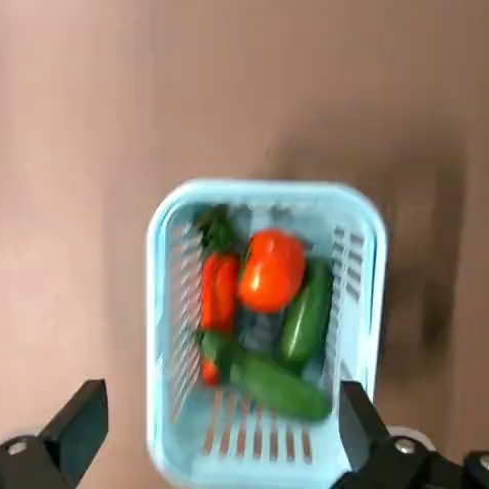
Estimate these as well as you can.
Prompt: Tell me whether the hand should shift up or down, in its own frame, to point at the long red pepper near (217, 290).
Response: Down

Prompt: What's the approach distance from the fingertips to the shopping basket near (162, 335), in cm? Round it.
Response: About 19 centimeters

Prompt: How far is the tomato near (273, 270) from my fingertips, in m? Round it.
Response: About 0.25 meters

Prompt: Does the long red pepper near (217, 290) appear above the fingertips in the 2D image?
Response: Yes

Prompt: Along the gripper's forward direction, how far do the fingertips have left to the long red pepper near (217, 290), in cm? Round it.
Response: About 29 centimeters

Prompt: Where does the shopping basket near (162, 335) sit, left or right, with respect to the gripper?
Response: Left

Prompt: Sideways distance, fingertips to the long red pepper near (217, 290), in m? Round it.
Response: 0.03 meters left

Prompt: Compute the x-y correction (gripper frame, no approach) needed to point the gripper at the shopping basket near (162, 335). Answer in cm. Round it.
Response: 7 centimeters left, then 5 centimeters down

